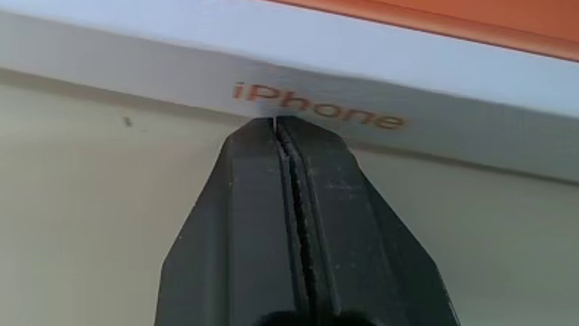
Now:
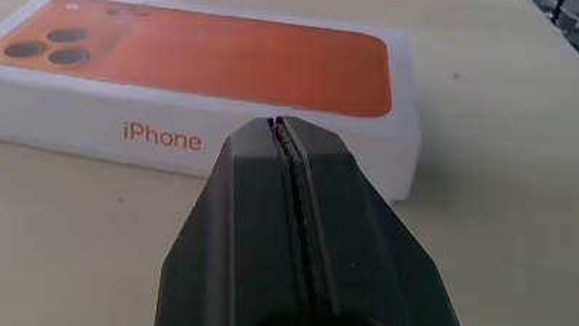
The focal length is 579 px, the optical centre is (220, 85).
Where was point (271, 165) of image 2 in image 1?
on the gripper
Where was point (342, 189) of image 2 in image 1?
on the gripper
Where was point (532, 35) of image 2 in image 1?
out of view
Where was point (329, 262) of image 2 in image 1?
on the gripper
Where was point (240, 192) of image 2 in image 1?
on the gripper
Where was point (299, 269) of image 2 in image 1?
on the gripper
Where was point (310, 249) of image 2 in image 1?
on the gripper
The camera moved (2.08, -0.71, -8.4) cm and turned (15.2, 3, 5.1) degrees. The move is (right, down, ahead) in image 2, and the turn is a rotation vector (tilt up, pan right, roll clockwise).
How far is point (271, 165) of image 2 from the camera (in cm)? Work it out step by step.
Match in image 1: it moves with the camera, so can't triangulate
Estimated depth: about 7.5 cm
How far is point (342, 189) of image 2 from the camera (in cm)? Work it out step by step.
Match in image 1: it moves with the camera, so can't triangulate
Estimated depth: about 7.1 cm
